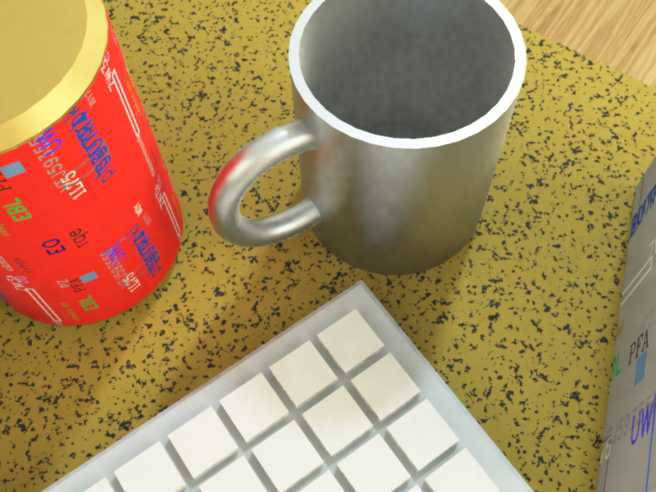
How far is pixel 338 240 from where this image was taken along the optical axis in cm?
27.1

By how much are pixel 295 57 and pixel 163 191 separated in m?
0.067

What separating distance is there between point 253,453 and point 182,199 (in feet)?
0.355

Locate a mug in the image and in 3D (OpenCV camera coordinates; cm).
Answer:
(393, 95), at (2.5, -5.8, 29.3)

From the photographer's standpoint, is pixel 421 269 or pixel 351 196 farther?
pixel 421 269

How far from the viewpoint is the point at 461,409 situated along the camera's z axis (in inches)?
9.53

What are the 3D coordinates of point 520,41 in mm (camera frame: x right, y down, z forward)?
(57, -61, 225)

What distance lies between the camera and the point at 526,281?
278 mm

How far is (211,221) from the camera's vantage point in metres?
0.238

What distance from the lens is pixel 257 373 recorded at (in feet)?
0.818

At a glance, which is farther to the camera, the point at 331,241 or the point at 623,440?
the point at 331,241

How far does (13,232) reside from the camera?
0.209 metres

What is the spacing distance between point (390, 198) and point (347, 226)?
1.15 inches

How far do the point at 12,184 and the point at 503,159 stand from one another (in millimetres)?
187

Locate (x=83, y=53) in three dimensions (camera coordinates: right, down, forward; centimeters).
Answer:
(-6.1, -4.8, 19.0)

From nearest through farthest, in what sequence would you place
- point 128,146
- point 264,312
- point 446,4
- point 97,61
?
point 97,61 < point 128,146 < point 446,4 < point 264,312

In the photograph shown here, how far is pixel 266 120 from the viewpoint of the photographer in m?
0.314

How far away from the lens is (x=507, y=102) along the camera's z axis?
0.215 meters
